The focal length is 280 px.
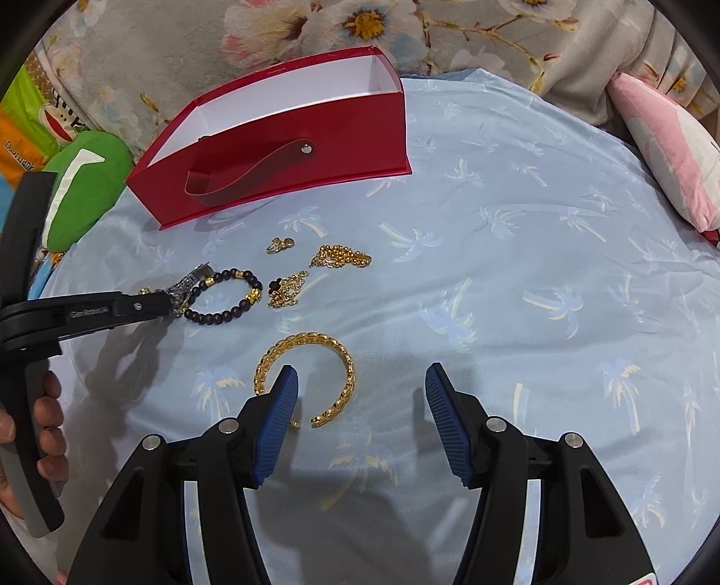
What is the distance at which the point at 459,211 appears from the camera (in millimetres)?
223

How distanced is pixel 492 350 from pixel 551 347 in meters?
0.04

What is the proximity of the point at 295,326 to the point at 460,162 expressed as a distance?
9.84 inches

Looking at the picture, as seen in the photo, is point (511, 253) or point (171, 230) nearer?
point (511, 253)

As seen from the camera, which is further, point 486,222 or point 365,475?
point 486,222

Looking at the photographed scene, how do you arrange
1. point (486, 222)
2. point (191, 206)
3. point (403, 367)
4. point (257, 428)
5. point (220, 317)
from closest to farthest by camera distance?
point (257, 428) → point (403, 367) → point (220, 317) → point (486, 222) → point (191, 206)

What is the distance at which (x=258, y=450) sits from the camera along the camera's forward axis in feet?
0.23

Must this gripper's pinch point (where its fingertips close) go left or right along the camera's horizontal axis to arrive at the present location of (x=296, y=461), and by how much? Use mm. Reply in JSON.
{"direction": "left", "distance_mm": 35}

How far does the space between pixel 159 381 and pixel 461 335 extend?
214mm

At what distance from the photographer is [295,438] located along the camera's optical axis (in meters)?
0.13

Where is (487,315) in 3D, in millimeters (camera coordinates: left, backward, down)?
(-78, -162, 8)

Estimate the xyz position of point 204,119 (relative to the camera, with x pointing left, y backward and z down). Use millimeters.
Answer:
(285, -366, -332)

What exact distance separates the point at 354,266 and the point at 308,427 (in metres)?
0.11

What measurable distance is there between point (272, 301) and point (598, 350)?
22.9cm

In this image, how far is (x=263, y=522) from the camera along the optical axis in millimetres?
106

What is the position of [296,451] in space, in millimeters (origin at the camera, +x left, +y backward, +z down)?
(34, -129, 78)

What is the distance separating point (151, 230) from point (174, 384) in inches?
10.43

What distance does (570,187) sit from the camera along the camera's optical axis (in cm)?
23.5

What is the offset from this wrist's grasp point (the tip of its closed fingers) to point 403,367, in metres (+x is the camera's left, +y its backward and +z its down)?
(-0.022, -0.021, -0.001)

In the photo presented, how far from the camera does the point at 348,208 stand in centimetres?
24.3

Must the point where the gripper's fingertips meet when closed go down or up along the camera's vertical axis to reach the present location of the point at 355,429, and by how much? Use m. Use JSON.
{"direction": "down", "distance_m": 0.029}

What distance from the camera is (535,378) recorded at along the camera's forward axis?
0.438ft

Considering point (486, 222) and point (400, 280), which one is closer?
point (400, 280)

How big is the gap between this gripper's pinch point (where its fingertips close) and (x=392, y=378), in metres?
0.03

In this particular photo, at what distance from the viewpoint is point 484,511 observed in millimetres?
45

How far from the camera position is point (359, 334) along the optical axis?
16.6 centimetres

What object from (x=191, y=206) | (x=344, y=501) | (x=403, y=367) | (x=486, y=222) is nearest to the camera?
(x=344, y=501)
